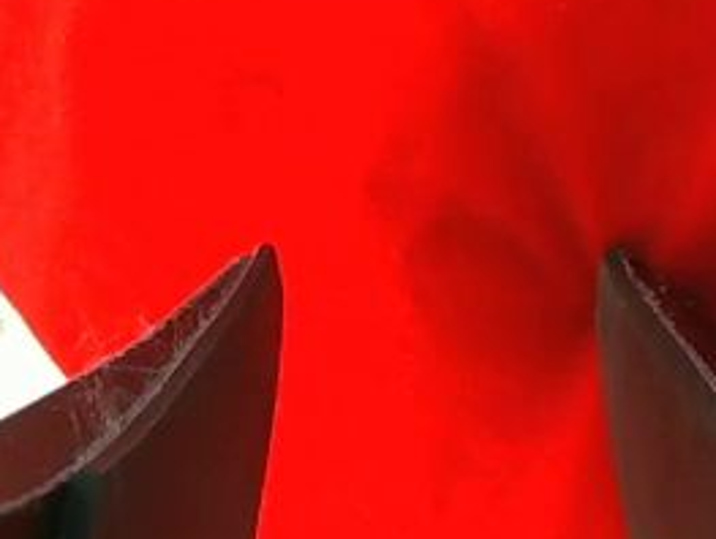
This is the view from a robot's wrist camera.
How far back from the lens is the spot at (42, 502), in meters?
0.073 m

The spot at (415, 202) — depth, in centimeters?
17.1 cm

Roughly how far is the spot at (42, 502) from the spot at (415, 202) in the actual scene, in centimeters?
10.6 cm

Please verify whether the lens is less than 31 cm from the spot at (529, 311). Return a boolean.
true

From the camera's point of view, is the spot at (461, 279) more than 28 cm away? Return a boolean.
false

